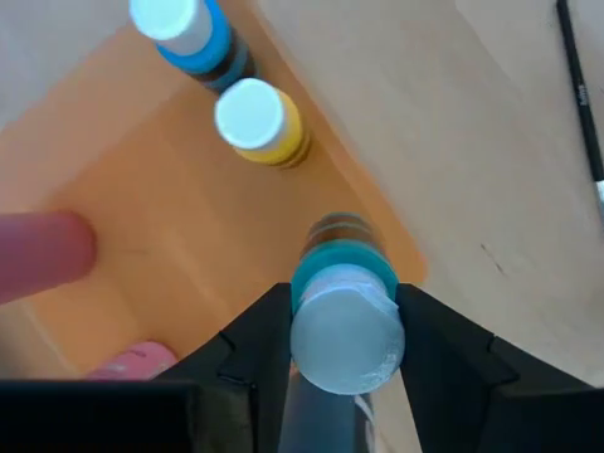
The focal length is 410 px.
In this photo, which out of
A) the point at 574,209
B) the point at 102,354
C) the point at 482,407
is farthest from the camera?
the point at 102,354

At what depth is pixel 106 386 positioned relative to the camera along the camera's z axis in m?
0.035

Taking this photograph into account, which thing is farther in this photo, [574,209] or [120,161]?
[120,161]

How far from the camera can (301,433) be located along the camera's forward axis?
0.536ft

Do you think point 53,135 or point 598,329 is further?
point 53,135

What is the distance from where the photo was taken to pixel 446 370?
72mm

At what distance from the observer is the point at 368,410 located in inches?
7.68

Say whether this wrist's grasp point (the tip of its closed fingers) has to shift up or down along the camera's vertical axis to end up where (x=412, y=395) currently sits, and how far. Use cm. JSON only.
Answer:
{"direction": "down", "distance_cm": 1.7}

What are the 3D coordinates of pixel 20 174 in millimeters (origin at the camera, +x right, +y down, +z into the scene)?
(-195, -36, 280)

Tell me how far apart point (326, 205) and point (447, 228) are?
75 millimetres

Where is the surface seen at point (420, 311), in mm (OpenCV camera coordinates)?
(25, 18, 86)

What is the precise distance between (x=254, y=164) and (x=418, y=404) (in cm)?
19.9

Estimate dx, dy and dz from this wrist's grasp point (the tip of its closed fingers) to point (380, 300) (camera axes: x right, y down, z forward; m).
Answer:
(0.008, -0.003, -0.015)

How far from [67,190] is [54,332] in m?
0.101

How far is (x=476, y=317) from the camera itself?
25.0 cm

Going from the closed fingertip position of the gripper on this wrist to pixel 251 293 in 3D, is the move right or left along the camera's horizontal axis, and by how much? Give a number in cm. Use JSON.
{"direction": "left", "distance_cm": 4.4}

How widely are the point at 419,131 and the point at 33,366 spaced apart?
31.1 centimetres

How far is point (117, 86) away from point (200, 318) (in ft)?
0.535

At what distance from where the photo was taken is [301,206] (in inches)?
10.18

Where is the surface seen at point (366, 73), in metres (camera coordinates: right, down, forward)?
(0.039, -0.093, 0.247)

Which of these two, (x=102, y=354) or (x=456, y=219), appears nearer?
(x=456, y=219)

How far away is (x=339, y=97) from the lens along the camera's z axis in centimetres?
25.0

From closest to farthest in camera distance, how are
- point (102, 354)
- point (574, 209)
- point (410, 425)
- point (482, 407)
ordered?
point (482, 407)
point (574, 209)
point (410, 425)
point (102, 354)

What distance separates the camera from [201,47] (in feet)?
0.577

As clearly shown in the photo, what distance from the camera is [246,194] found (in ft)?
0.861

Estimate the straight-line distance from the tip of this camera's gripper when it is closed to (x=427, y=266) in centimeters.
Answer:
15.7

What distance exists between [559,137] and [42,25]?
336mm
